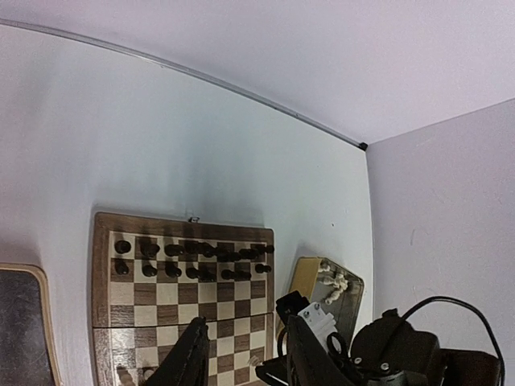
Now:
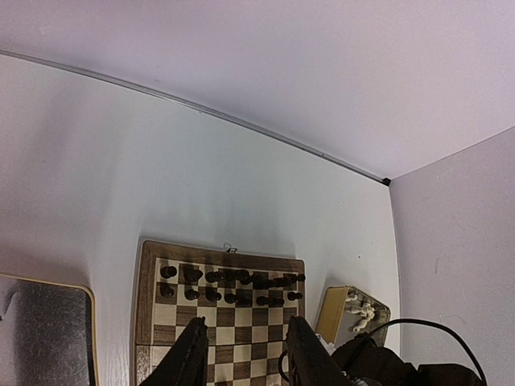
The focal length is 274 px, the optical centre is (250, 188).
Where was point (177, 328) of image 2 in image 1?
[135, 308]
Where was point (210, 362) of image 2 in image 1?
[172, 342]
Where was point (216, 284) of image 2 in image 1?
[176, 258]
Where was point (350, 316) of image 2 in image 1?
[322, 287]
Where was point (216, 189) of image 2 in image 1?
[178, 151]
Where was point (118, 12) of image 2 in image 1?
out of view
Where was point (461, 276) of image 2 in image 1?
[438, 250]
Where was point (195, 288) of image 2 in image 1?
[154, 263]
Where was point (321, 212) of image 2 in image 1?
[293, 177]
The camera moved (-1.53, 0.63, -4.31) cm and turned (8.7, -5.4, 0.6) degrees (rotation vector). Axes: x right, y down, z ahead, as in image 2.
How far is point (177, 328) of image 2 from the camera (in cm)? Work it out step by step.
Match in image 1: (135, 308)
Lens distortion: too large to triangulate
Estimated depth ≈ 33.3 cm
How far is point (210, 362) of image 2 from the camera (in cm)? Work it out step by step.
Match in image 1: (172, 342)
Lens distortion: too large to triangulate
Estimated depth ≈ 33.8 cm
